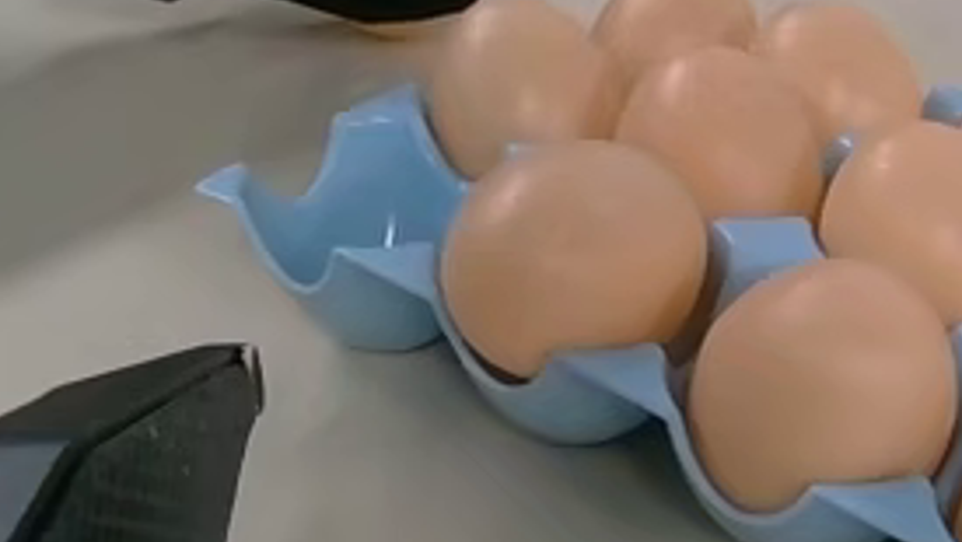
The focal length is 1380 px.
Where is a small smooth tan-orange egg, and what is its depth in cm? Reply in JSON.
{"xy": [820, 375], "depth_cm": 21.0}
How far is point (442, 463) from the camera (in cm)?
26.0
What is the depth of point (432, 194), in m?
0.282
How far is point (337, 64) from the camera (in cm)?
40.5
